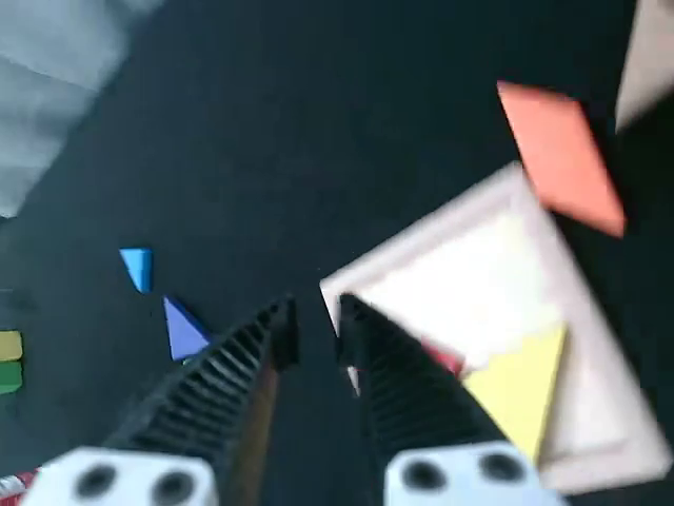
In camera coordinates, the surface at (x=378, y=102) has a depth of 25 cm.
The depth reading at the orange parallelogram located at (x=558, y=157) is 19 cm.
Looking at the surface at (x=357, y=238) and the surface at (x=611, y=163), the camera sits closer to the surface at (x=611, y=163).
